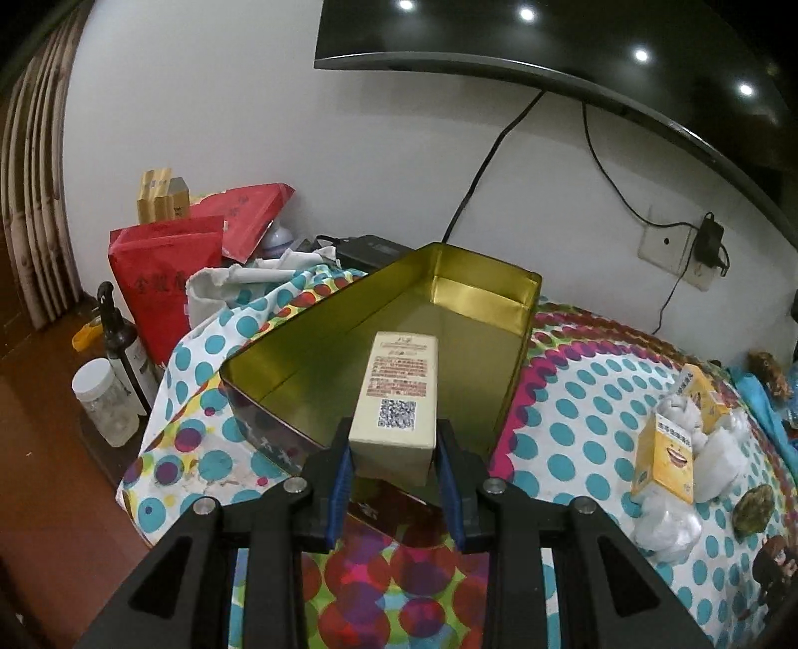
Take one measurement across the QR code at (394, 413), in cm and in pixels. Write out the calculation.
Physical size ≈ 1.3 cm
Edges: (378, 412), (415, 415)
Size in pixels = √((415 − 378)² + (415 − 412)²) = 37 px
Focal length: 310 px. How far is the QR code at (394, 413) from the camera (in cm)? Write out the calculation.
Depth = focal length × physical size ÷ size in pixels = 310 × 1.3 ÷ 37 = 10.9 cm
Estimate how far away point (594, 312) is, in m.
0.422
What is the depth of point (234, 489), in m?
0.151
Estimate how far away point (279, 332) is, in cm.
20.0
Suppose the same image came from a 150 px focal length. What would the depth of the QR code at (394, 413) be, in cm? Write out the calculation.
Depth = focal length × physical size ÷ size in pixels = 150 × 1.3 ÷ 37 = 5.3 cm
